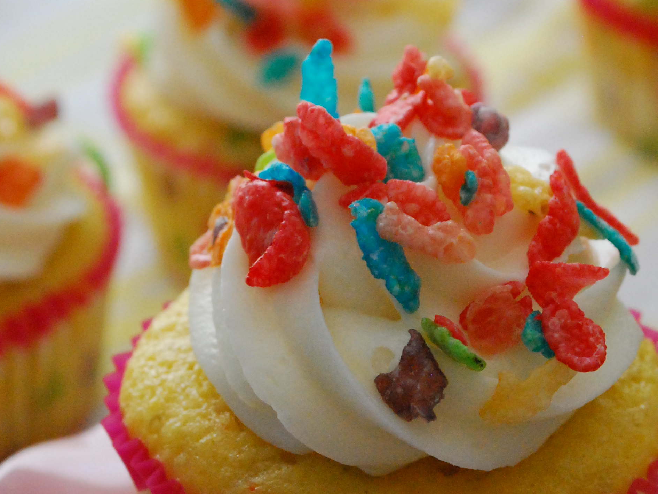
How far is the spot at pixel column 208, row 485 located from the blue cereal piece at column 383, row 255, in inches?
It comes to 1.4 in.
Tell me how far into the scene the red cereal piece at column 269, row 232 sits, measured from the camera. Answer in inches.
I'd estimate 9.9 in.
How far from the camera would you say the yellow cereal piece at column 525, row 393 is, in inches?
Around 9.8 in.
